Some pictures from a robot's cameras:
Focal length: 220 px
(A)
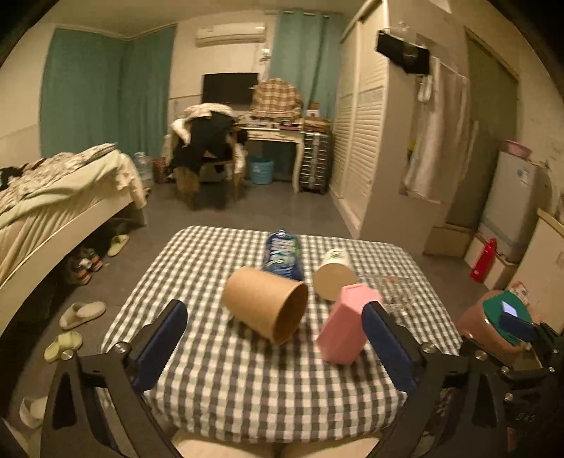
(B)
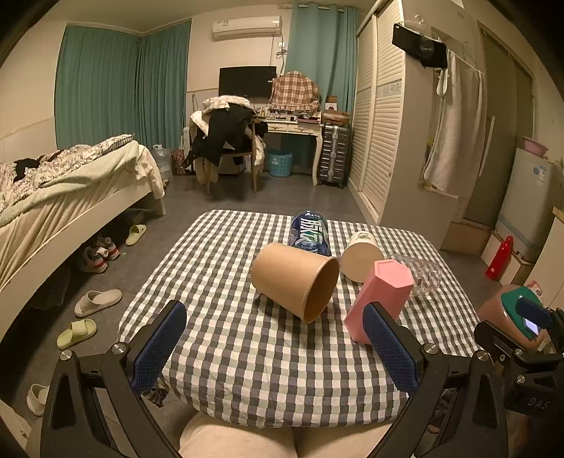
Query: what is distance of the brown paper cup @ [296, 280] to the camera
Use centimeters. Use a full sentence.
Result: As far as I can tell, the brown paper cup @ [296, 280] is 22.9 cm from the camera.
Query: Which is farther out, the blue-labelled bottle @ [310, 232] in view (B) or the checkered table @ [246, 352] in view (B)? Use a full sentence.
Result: Out of the blue-labelled bottle @ [310, 232] in view (B) and the checkered table @ [246, 352] in view (B), the one further from the camera is the blue-labelled bottle.
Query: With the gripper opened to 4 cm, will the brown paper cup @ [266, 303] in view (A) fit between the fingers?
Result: no
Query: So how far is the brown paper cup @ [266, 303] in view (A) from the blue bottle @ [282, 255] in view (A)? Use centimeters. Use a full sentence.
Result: The direct distance between the brown paper cup @ [266, 303] in view (A) and the blue bottle @ [282, 255] in view (A) works out to 11.3 cm.
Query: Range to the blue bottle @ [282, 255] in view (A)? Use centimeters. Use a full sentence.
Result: The camera is separated from the blue bottle @ [282, 255] in view (A) by 33.3 cm.
